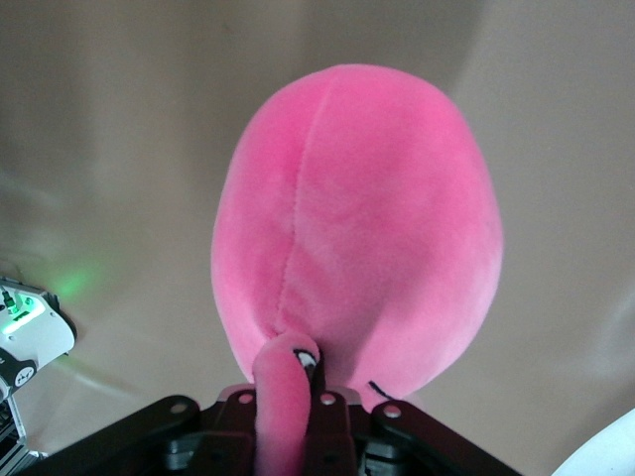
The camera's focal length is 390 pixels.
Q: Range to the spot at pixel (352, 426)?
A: about 11 centimetres
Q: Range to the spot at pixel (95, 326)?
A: about 77 centimetres
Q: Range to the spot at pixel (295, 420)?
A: about 10 centimetres
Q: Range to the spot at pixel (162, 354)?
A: about 75 centimetres
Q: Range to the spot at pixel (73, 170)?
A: about 57 centimetres
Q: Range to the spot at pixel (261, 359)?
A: about 14 centimetres
